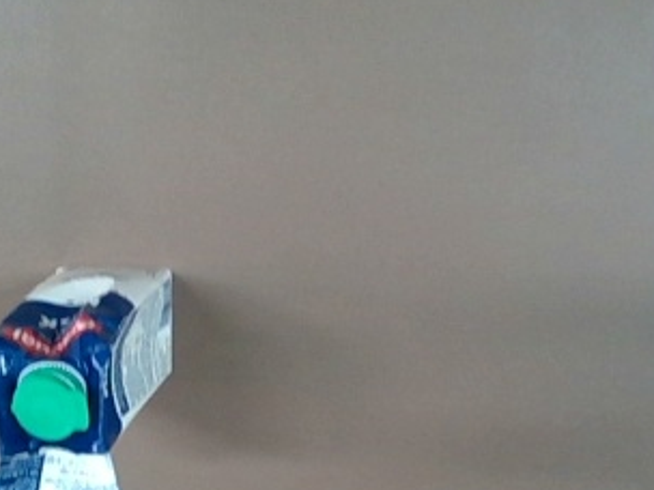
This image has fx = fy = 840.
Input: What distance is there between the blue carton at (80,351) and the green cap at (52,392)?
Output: 0.024 meters
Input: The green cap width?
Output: 0.034 meters
